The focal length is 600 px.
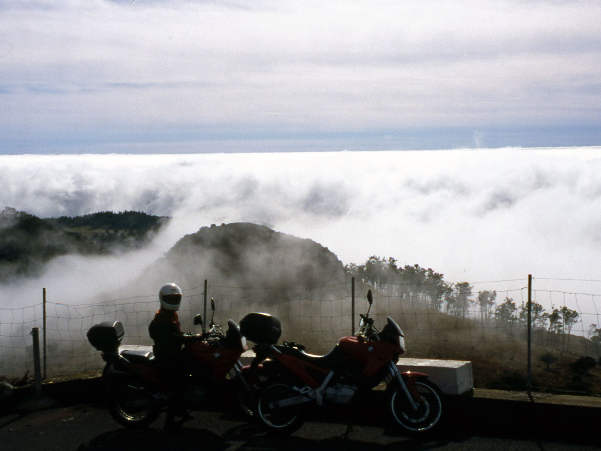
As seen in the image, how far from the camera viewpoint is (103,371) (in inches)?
307

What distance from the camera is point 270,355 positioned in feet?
23.6

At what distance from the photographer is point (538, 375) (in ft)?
175

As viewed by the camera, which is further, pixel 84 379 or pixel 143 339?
pixel 143 339

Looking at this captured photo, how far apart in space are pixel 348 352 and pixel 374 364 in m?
0.33

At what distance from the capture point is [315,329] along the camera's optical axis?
187ft

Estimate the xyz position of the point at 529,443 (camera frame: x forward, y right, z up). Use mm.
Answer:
(6436, 2440, -2325)

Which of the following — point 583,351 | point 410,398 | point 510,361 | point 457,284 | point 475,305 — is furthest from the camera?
point 583,351

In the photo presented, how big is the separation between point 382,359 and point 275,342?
132cm

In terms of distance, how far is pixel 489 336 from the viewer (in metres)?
65.8

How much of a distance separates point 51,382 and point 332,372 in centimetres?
455

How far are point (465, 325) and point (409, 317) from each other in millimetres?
13483

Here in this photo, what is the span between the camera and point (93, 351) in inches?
2384

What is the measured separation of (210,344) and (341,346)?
5.56 feet

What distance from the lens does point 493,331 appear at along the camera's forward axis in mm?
71077

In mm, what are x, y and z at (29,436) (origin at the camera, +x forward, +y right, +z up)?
(7198, -3288, -2559)

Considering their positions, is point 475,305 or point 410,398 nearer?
point 410,398

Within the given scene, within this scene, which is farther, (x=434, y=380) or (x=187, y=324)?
(x=187, y=324)

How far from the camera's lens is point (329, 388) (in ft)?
22.6

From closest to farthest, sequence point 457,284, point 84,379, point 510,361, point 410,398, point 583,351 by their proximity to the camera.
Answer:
point 410,398 → point 84,379 → point 457,284 → point 510,361 → point 583,351

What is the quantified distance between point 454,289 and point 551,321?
1749 cm

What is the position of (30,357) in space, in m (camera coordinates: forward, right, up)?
(60.96, -27.68, -13.63)

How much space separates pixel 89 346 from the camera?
6844 centimetres
